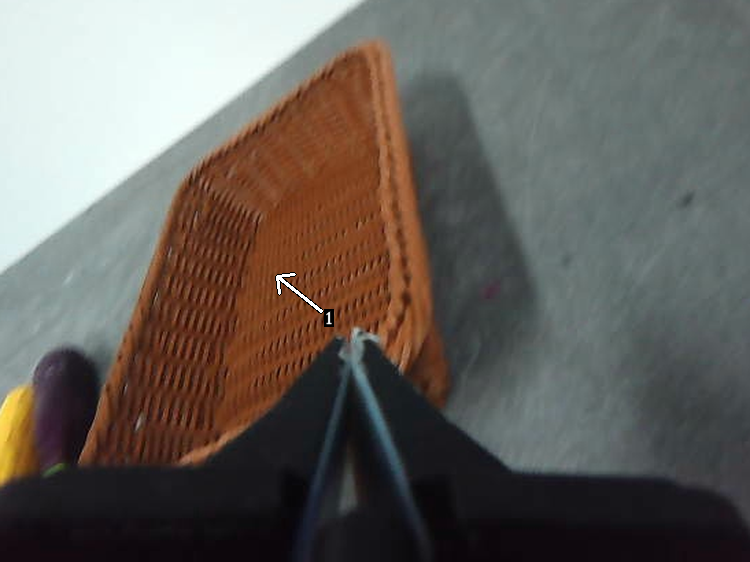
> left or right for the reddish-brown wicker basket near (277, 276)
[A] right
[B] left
[B] left
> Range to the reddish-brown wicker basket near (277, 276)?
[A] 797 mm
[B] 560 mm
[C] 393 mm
[C] 393 mm
